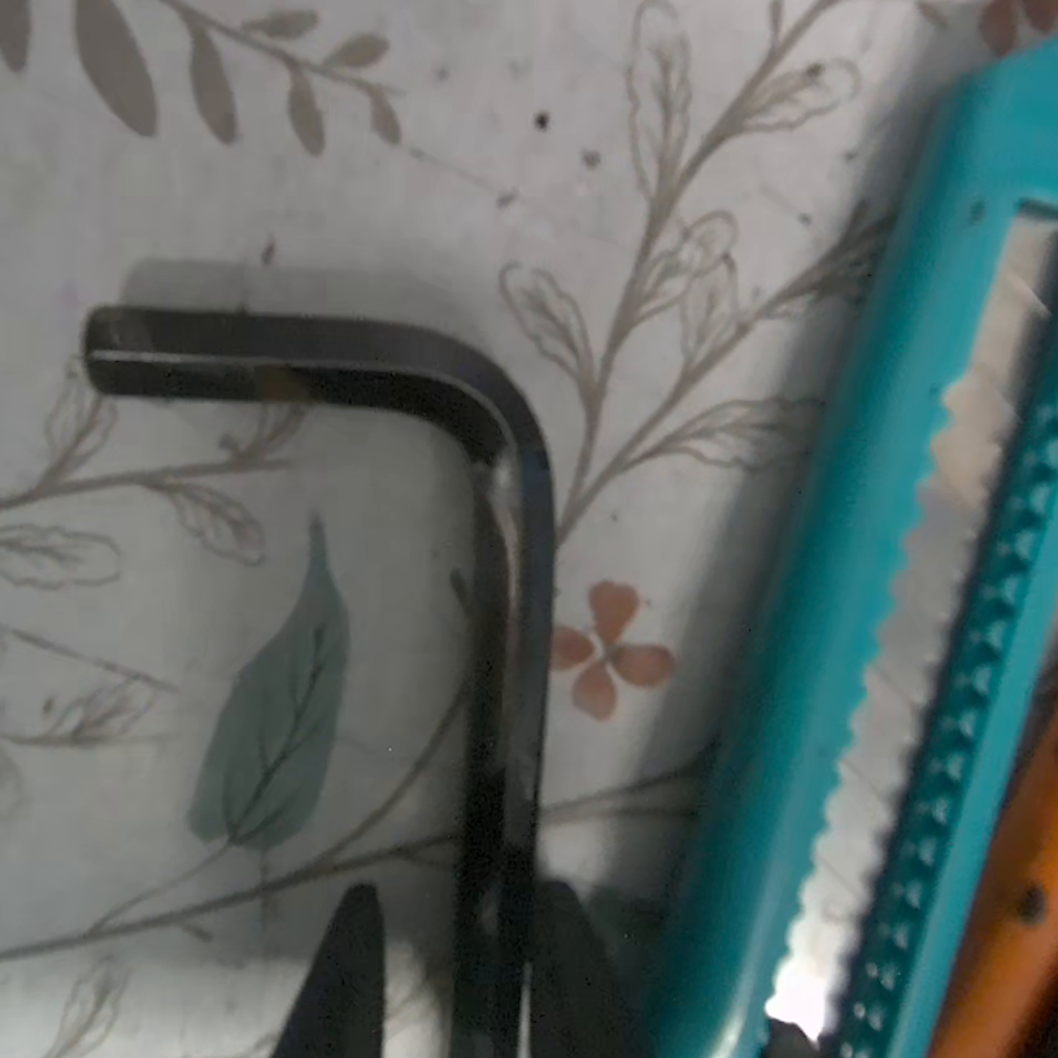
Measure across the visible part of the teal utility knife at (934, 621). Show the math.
True size ≈ 2.8 cm
Edge pixels: (778, 575), (1041, 654)
Size in the image = √((1041 − 778)² + (654 − 575)²) = 275 px
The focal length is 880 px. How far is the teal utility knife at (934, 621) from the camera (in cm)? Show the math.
Depth = focal length × true size ÷ size in the image = 880 × 2.8 ÷ 275 = 9.0 cm
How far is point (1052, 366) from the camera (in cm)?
8.6
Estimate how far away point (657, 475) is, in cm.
9.3
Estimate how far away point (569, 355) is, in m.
0.091
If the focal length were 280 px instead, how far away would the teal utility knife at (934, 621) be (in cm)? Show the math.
Depth = focal length × true size ÷ size in the image = 280 × 2.8 ÷ 275 = 2.9 cm
